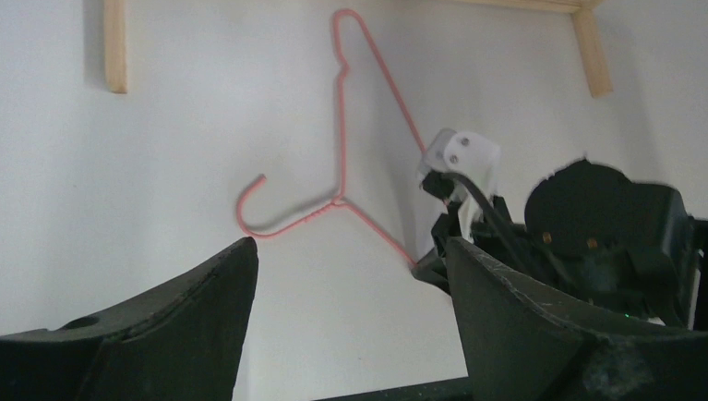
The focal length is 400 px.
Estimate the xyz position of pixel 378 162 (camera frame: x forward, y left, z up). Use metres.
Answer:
(0.434, -0.027, 0.042)

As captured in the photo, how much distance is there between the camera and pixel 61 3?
0.362 m

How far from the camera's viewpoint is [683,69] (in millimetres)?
636

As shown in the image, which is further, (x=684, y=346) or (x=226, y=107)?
(x=226, y=107)

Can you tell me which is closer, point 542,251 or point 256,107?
point 542,251

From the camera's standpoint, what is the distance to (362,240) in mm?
411

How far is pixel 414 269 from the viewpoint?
41.4 cm

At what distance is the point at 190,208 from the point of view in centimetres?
36.5

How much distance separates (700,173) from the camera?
601 mm

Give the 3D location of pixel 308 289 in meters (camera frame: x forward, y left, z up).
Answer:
(0.385, 0.044, -0.086)

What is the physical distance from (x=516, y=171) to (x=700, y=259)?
0.277 metres

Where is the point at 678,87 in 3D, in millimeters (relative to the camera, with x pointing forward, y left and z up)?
(625, -521, 181)

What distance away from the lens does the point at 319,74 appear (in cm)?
43.0

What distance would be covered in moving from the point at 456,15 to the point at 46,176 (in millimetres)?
480

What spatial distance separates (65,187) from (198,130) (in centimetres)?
12.1

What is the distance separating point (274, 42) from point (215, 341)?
1.245 ft

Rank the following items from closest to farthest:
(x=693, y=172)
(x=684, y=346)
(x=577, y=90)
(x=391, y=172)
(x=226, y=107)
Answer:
(x=684, y=346) → (x=226, y=107) → (x=391, y=172) → (x=577, y=90) → (x=693, y=172)

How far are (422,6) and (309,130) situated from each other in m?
0.227

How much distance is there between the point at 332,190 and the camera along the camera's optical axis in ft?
1.349

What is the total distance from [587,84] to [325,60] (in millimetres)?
385

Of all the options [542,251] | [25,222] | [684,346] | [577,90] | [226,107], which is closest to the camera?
[684,346]

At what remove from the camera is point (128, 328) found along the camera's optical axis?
6.8cm
